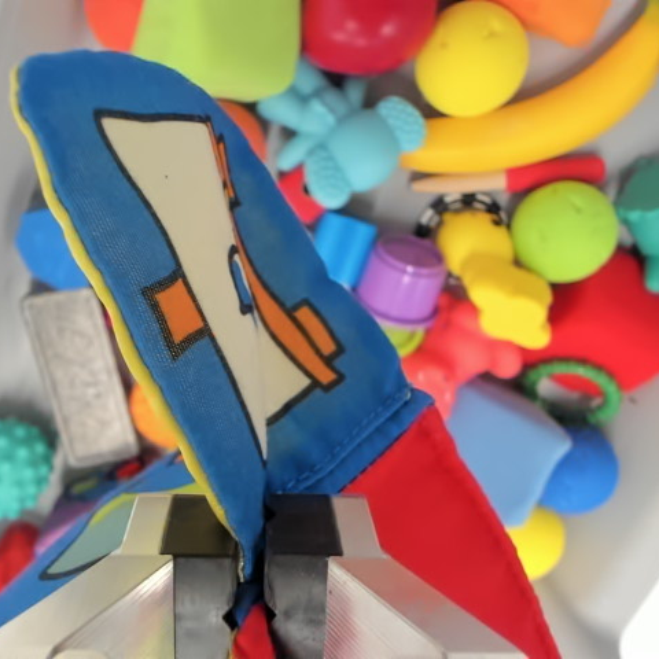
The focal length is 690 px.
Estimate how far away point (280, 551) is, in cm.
10.3
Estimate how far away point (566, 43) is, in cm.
41.3
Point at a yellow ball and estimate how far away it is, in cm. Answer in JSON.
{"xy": [472, 62], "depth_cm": 38.8}
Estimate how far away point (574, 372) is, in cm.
45.3
